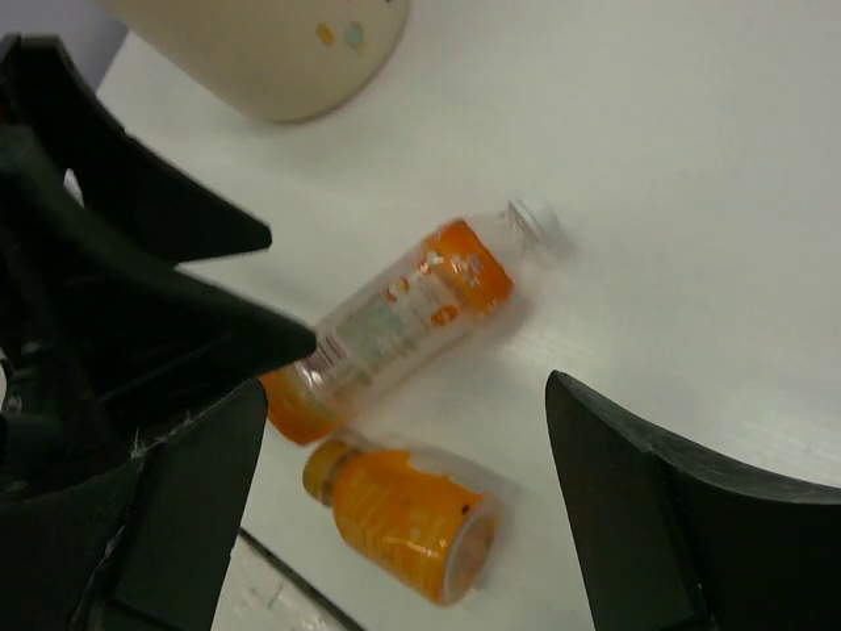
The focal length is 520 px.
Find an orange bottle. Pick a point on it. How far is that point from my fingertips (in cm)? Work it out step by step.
Where the fingertips would meet: at (404, 386), depth ≈ 14.9 cm
Orange bottle: at (427, 529), depth ≈ 26.7 cm
Forward = object depth − fingertip depth = 26.7 − 14.9 = 11.8 cm
Right of the fingertips ≈ 0.8 cm
Down from the fingertips ≈ 8.9 cm
Total distance = √(forward² + right² + down²) = √(11.8² + 0.8² + 8.9²) = 14.8 cm
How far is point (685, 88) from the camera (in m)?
0.335
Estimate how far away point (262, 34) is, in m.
0.353
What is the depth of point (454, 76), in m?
0.408
